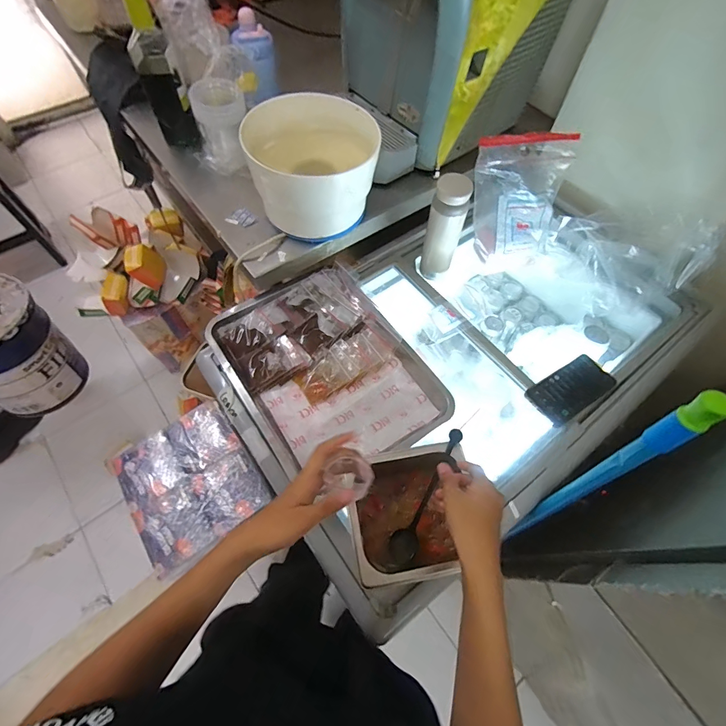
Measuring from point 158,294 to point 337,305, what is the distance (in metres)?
0.877

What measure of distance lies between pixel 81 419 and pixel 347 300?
4.816 feet

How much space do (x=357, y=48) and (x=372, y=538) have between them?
90.7cm

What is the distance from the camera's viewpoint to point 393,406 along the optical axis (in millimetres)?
674

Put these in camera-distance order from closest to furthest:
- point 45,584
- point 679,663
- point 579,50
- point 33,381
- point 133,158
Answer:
1. point 679,663
2. point 579,50
3. point 133,158
4. point 33,381
5. point 45,584

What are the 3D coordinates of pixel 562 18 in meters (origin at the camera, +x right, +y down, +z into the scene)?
(0.395, -0.681, 0.756)

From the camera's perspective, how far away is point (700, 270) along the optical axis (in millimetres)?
759

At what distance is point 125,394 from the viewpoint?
1.635 meters

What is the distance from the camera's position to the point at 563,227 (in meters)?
0.806

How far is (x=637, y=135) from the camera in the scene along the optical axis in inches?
29.93

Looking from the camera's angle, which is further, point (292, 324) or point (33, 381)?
point (33, 381)

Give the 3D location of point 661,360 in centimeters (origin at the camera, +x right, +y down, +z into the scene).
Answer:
(57.8, -0.5, 74.0)

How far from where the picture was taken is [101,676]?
1.008 ft

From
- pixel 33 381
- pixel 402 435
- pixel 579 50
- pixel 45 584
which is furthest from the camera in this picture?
pixel 45 584

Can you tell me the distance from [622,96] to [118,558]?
1.994m

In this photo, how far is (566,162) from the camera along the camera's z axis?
0.762 meters

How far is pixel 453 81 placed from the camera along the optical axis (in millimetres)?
656

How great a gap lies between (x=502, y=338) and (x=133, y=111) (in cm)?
109.1

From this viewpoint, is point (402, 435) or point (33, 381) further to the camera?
point (33, 381)

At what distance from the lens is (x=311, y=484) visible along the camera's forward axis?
377mm

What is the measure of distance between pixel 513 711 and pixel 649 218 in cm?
86.9

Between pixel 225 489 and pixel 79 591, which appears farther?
pixel 79 591

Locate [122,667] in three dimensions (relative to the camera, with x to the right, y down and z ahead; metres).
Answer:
(-0.198, 0.250, 0.314)
